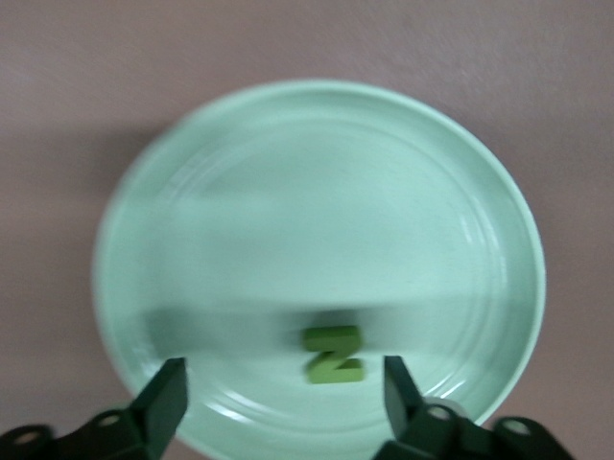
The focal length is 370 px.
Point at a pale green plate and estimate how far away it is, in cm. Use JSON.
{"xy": [301, 205], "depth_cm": 17.1}
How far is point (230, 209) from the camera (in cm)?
17.3
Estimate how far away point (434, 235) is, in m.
0.172
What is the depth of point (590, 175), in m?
0.167
